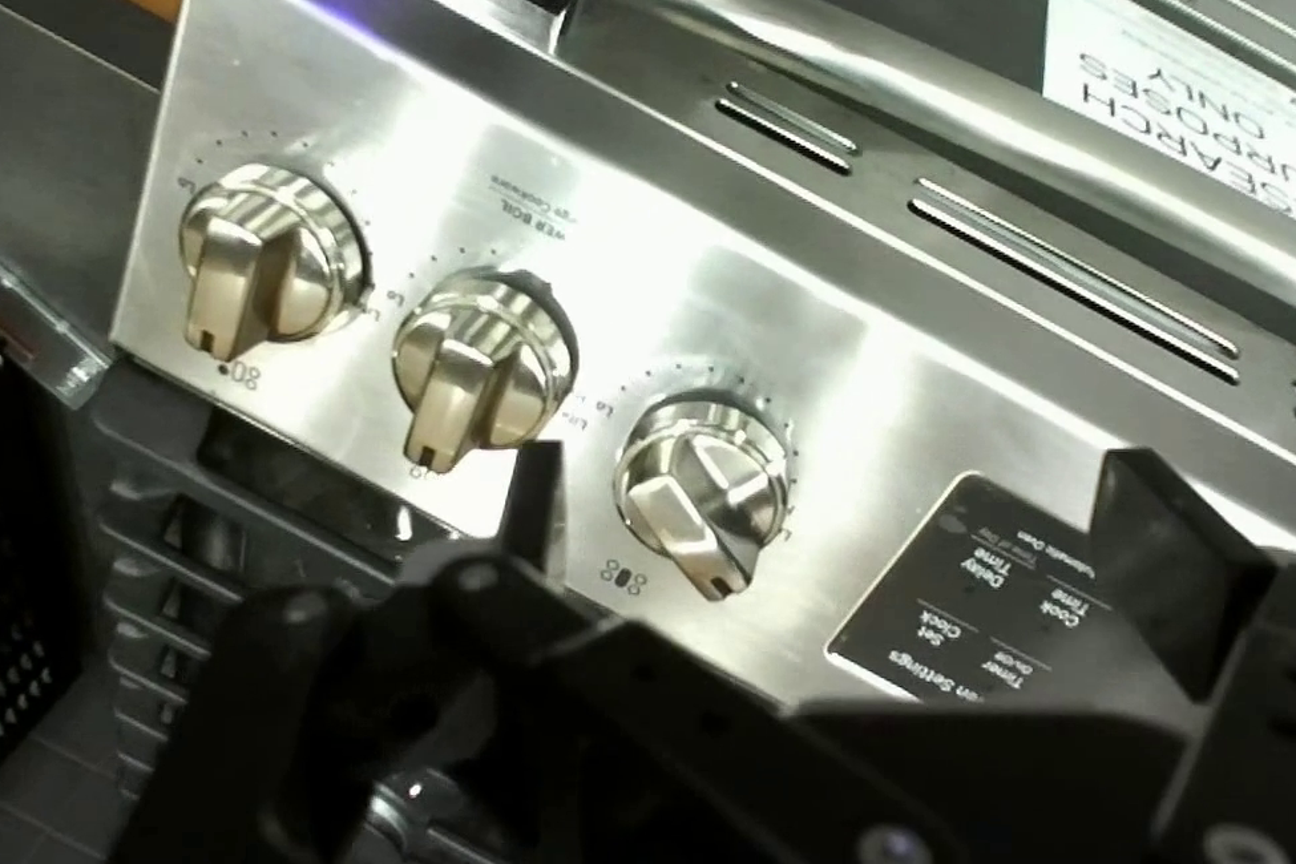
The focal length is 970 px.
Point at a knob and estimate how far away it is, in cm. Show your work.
Pixel: (274, 254)
Edges: (238, 167), (289, 341)
Size in the image = √((289 − 238)² + (341 − 167)²) = 181 px
True size ≈ 5.1 cm
Distance from the camera = focal length × true size ÷ size in the image = 970 × 5.1 ÷ 181 = 27.3 cm
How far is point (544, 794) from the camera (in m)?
0.10
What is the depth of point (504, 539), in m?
0.13
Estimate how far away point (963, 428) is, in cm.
26.9
